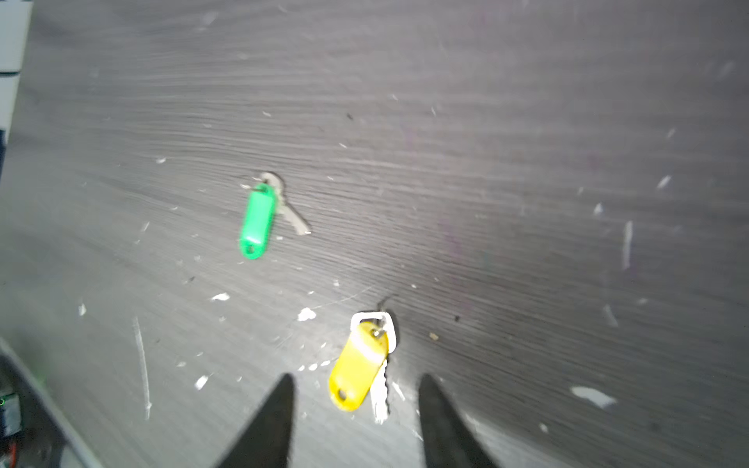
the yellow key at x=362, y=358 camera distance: 13.8 centimetres
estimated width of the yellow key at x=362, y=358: 2.2 centimetres
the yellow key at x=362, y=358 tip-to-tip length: 4.8 centimetres
